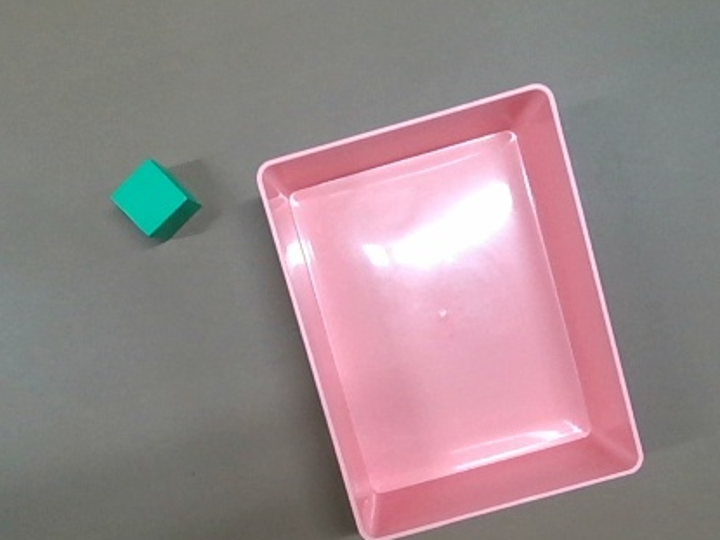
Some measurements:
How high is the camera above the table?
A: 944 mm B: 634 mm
B: 634 mm
